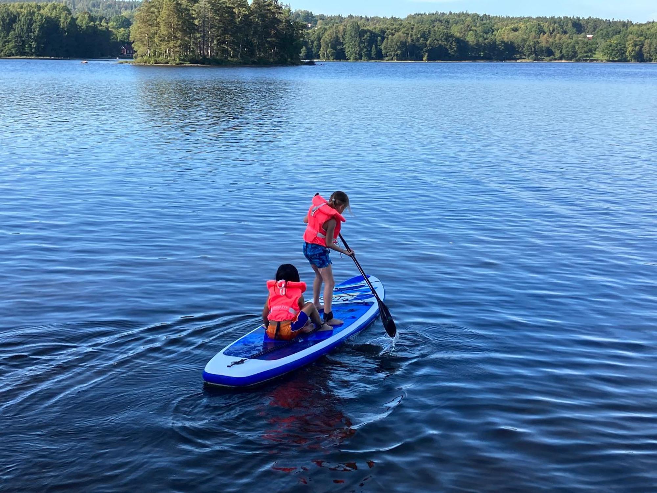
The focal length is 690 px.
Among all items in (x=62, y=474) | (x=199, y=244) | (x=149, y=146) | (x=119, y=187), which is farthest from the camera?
(x=149, y=146)

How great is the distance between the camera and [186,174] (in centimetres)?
2217

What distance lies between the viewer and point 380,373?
8539mm

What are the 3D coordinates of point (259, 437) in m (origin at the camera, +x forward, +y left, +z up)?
(6.91, 0.69, -1.91)

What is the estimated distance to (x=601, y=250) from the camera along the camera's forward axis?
1433cm

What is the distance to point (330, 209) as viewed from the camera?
9.19m

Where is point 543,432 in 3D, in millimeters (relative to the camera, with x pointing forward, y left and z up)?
(7305, -2269, -1957)

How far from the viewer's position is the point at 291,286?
866 cm

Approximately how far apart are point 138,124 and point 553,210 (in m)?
22.6

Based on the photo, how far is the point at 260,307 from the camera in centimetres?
1062

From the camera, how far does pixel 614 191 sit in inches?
796

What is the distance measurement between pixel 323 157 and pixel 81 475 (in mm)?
20337

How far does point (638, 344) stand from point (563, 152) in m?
19.0

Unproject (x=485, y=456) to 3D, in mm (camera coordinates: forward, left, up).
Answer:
(6785, -1538, -2060)

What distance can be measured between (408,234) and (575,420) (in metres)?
8.21

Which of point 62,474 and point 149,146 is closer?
point 62,474

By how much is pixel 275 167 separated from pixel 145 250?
10.5 m

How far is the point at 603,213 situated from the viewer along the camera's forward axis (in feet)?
57.6

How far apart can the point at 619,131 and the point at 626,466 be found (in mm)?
30445

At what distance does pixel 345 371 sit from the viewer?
28.3ft

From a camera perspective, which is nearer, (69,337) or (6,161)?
(69,337)

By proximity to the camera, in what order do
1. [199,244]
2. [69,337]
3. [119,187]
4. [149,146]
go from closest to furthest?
[69,337], [199,244], [119,187], [149,146]
